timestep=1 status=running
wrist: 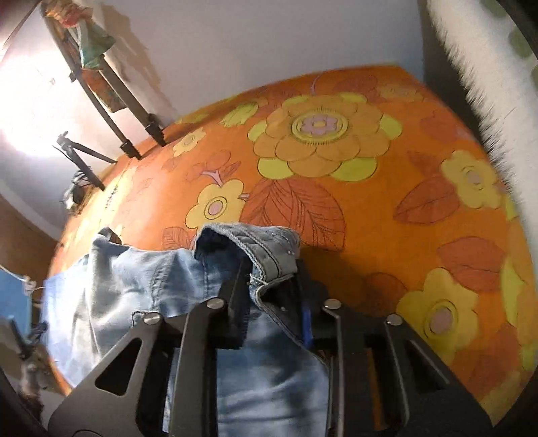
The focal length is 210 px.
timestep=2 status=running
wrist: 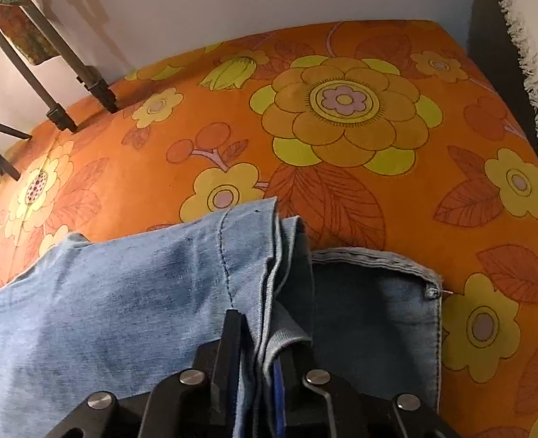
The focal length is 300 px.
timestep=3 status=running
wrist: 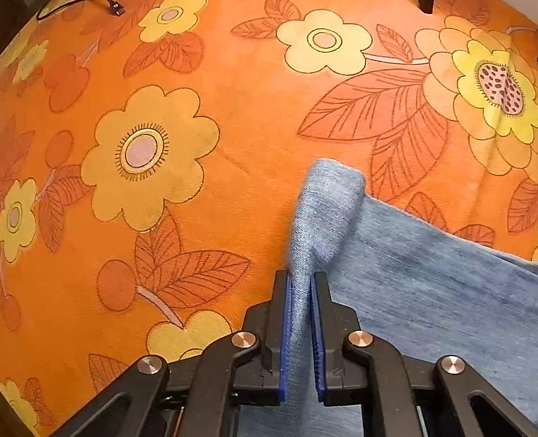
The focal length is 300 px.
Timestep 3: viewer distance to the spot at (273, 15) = 21.4 centimeters.
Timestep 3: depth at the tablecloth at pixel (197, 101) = 19.8 centimeters.
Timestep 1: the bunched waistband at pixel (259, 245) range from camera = 10.3 centimeters.
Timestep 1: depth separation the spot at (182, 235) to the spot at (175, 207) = 2.9 centimeters.
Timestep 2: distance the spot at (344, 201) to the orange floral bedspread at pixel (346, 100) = 11.0 centimeters.
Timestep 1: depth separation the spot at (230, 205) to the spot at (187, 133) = 13.6 centimeters.
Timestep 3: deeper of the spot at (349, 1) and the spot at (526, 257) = The spot at (349, 1).
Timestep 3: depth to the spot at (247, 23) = 21.4 centimeters.
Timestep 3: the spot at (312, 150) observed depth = 18.2 centimeters.
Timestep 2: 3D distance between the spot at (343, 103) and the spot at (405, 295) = 18.4 centimeters.
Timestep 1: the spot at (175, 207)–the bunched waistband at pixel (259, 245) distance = 16.1 centimeters.
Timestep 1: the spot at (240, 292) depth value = 8.8 centimeters.
